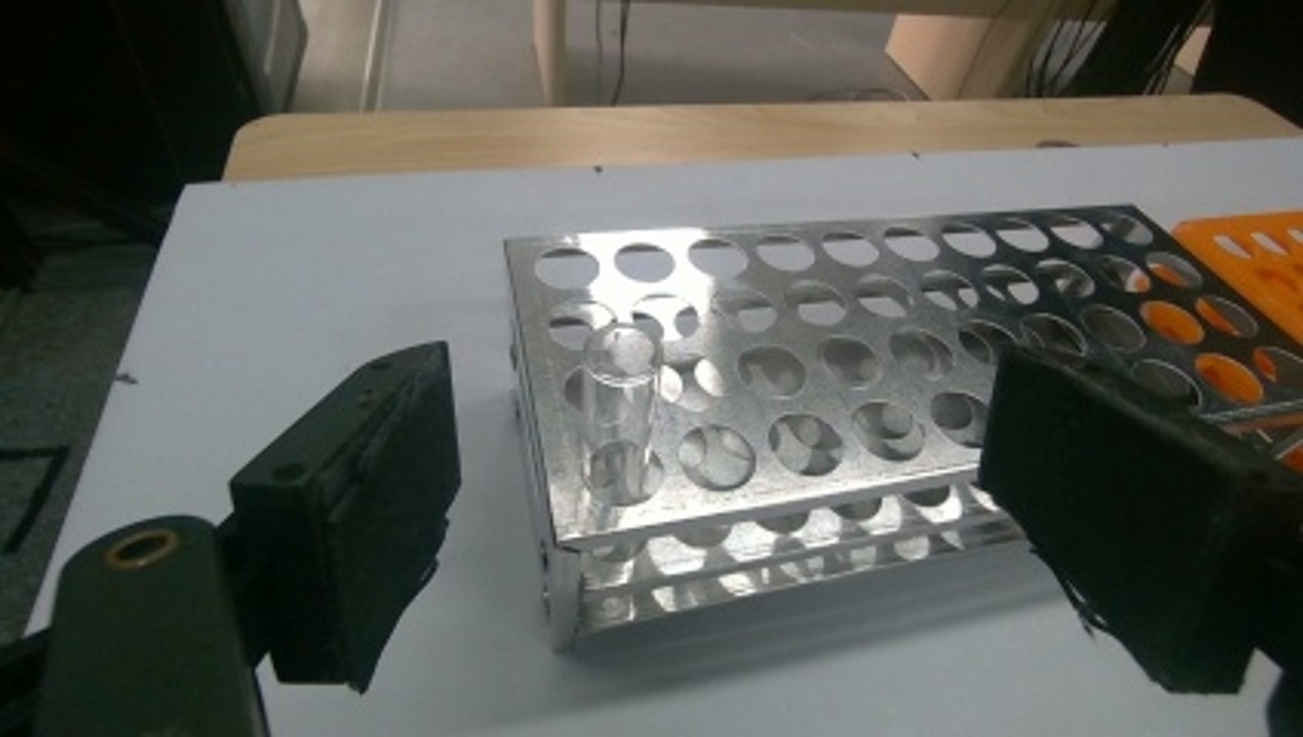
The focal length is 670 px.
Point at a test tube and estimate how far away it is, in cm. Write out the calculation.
Position in the image: (625, 446)
Edges: (585, 411), (652, 416)
Apparent size = sqrt((652 - 585)^2 + (416 - 411)^2) = 67 px
True size: about 1.6 cm
Distance from the camera = focal length * true size / apparent size = 670 * 1.6 / 67 = 16.0 cm
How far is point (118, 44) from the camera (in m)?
1.070
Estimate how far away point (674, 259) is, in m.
0.206
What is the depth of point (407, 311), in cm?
28.1
